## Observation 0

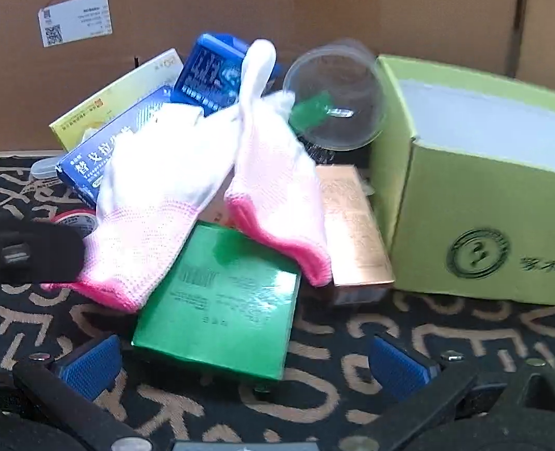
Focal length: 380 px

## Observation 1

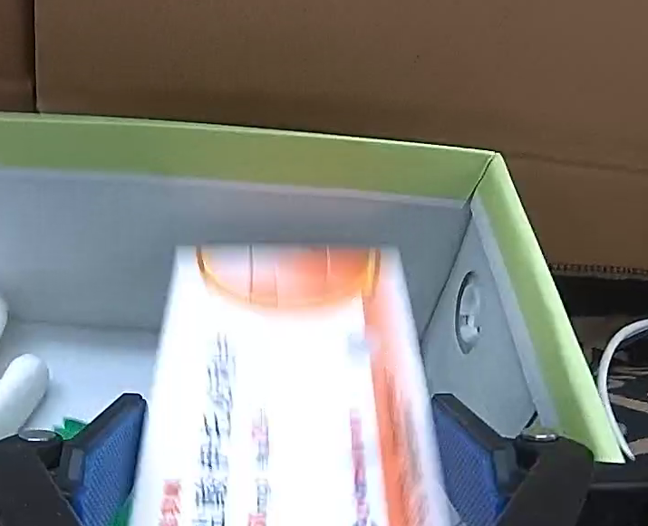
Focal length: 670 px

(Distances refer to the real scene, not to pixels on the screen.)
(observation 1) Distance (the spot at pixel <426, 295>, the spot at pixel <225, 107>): 3.6 inches
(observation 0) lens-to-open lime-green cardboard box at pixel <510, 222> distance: 6.3 inches
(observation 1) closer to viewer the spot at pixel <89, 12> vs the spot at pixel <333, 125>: the spot at pixel <89, 12>
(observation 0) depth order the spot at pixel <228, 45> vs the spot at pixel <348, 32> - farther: the spot at pixel <348, 32>
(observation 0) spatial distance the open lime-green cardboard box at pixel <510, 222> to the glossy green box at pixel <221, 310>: 5.5 inches
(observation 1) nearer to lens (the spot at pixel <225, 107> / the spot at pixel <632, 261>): the spot at pixel <225, 107>
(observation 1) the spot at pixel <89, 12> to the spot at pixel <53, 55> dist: 0.8 inches
